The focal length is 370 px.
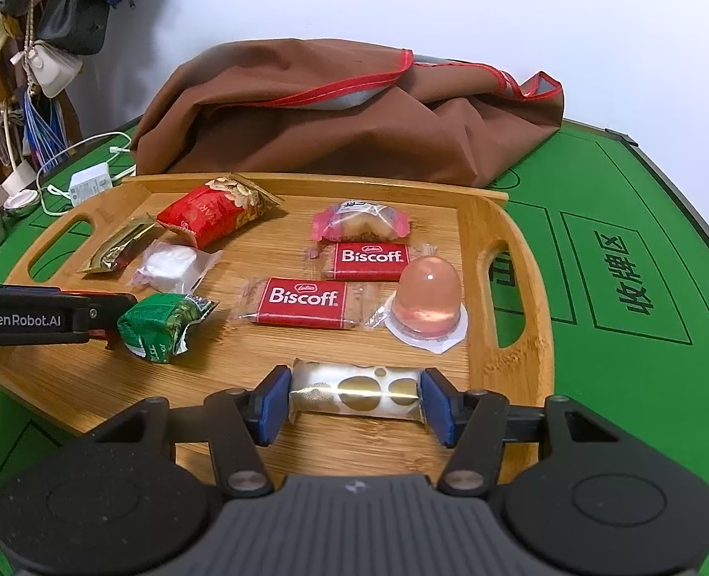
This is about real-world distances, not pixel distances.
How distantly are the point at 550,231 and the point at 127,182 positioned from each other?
410 mm

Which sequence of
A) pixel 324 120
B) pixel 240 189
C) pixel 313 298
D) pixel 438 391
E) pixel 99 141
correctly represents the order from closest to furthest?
pixel 438 391 < pixel 313 298 < pixel 240 189 < pixel 324 120 < pixel 99 141

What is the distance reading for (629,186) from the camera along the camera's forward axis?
15.11 inches

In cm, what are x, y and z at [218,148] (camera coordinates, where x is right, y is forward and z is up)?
(-12.5, 31.1, 12.8)

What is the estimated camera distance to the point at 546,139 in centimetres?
47.3

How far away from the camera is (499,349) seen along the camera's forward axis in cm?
16.9

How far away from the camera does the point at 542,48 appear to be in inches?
20.54

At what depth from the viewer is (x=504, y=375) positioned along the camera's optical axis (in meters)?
0.156

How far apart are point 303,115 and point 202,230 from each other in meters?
0.132

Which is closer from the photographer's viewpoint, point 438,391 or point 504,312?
point 438,391

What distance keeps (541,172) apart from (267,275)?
34.4 centimetres

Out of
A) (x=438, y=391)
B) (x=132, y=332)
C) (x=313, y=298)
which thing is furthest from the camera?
(x=313, y=298)

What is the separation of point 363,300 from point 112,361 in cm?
15.2

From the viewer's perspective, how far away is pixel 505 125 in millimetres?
402

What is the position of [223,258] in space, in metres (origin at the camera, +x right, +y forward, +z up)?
(-0.090, 0.246, 0.020)

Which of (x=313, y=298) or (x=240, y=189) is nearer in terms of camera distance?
(x=313, y=298)

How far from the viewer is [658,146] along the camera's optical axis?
1.782 ft

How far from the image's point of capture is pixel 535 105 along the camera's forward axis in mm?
485

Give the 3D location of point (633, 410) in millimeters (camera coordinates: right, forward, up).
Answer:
(159, 161, -71)

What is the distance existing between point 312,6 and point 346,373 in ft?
2.440

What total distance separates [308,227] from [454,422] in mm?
204

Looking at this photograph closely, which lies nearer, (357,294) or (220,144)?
(357,294)

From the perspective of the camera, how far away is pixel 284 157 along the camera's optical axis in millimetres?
302
